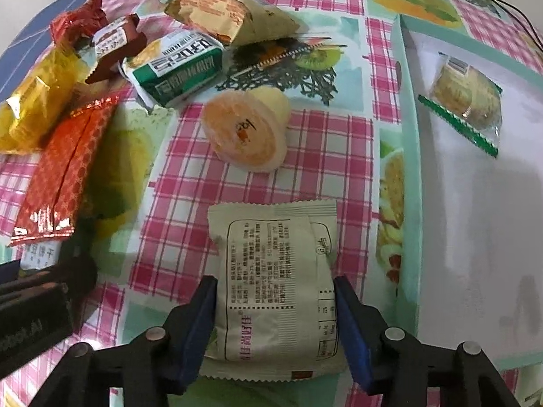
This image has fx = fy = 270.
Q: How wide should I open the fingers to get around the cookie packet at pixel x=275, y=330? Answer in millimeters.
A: ~48 mm
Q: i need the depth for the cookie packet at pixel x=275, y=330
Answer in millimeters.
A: ~100 mm
